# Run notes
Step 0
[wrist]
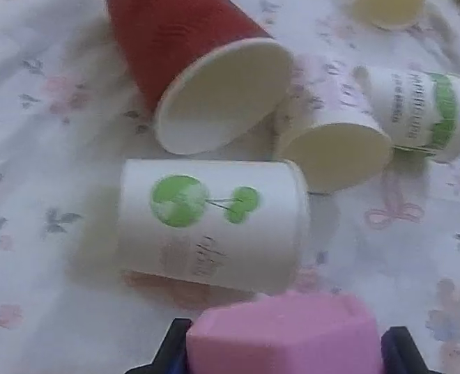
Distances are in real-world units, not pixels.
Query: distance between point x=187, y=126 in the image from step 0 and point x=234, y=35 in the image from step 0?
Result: 5.8 cm.
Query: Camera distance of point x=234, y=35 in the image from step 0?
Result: 20.2 cm.
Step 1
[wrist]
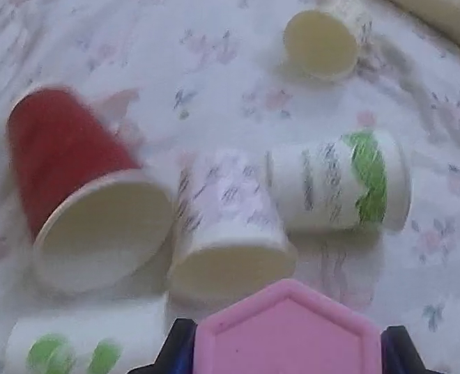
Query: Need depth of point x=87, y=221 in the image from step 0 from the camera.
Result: 21.9 cm.
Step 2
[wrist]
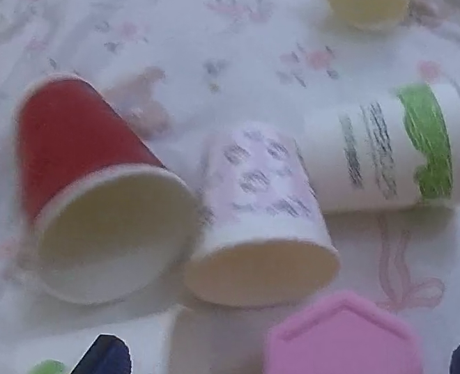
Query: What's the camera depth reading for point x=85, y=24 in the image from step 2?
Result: 34.5 cm.
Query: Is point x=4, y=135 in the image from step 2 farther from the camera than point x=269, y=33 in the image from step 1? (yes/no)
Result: No.
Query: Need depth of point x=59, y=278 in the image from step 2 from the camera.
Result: 19.2 cm.
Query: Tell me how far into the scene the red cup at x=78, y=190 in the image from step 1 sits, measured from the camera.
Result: 19.5 cm.
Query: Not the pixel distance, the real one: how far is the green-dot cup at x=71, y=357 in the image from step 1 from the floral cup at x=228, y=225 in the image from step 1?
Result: 10.1 cm.
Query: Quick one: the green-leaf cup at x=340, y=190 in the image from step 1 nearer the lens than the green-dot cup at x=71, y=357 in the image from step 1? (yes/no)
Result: No.
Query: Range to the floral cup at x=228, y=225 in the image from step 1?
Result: 21.6 cm.
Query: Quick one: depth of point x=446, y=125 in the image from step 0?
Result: 27.3 cm.
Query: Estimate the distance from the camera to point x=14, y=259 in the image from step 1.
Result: 25.7 cm.
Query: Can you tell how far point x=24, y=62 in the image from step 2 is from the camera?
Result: 33.7 cm.
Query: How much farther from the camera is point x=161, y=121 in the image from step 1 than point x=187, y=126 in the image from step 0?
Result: 9.8 cm.
